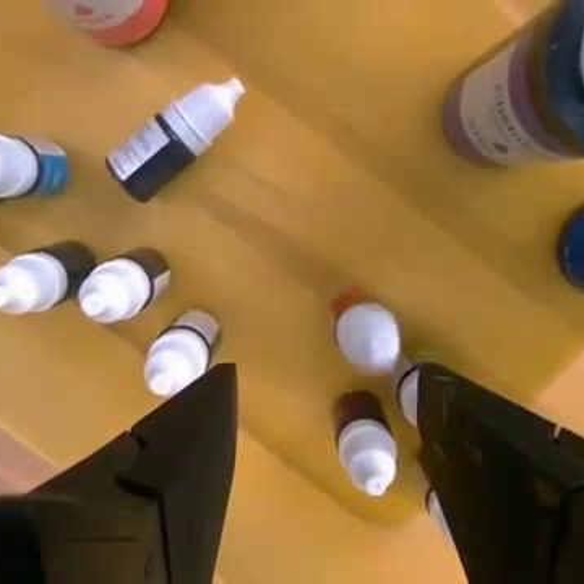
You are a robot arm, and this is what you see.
Operator: Does the ray from the fingers go within 5 centimetres of the food coloring bottles at (174, 138)? Write 1 for yes and 0 for no.
Robot: 0
Operator: 4 centimetres forward along the gripper axis — would that still leave it short of the food coloring bottles at (174, 138)? Write 1 for yes and 0 for no.
Robot: 1
